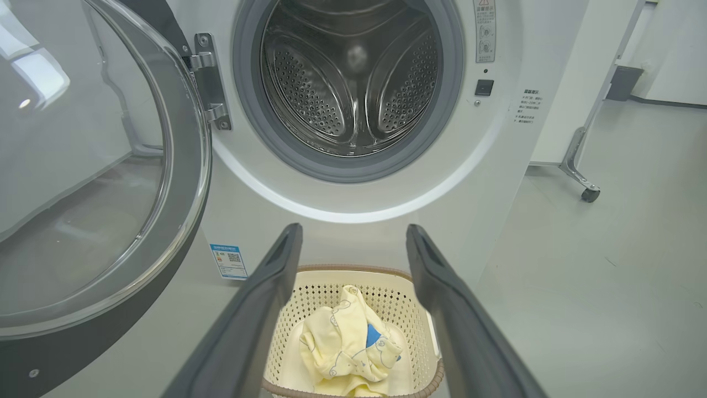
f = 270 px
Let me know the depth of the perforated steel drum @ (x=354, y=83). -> Roughly 41.8 cm.
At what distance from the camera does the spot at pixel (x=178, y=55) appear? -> Roughly 29.1 cm.
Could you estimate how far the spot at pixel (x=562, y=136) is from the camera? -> Roughly 104.4 cm.
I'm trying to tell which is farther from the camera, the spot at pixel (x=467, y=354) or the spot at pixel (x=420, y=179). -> The spot at pixel (x=420, y=179).
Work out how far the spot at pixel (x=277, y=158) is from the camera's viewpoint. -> Roughly 46.2 cm.
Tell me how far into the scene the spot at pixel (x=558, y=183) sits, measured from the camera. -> Roughly 109.4 cm.
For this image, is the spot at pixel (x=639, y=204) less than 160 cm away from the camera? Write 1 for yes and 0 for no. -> 1
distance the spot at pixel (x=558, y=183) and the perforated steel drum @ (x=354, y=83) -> Roughly 108.6 cm.
